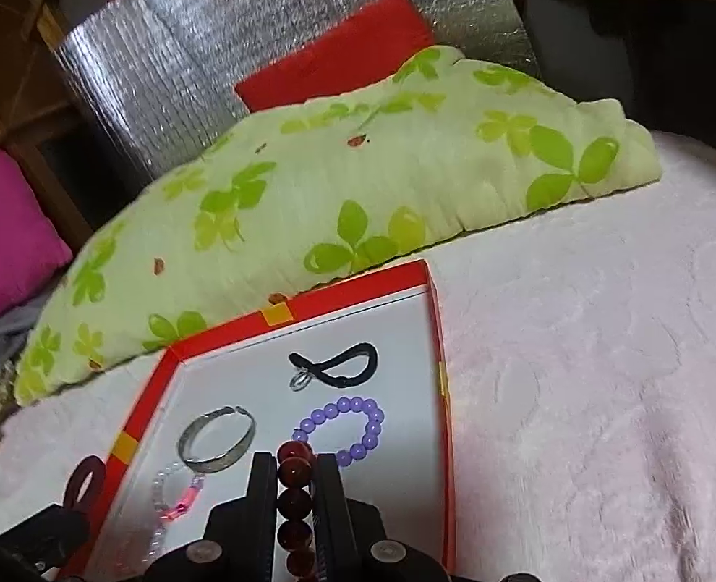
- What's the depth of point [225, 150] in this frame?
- Its depth is about 0.606 m.
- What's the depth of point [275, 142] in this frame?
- Its depth is about 0.547 m.
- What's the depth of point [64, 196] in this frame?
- Its depth is about 0.863 m.
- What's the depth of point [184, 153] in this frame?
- Its depth is about 1.000 m.
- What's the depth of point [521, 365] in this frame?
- Its depth is about 0.269 m.
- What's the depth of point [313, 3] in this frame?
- Its depth is about 0.787 m.
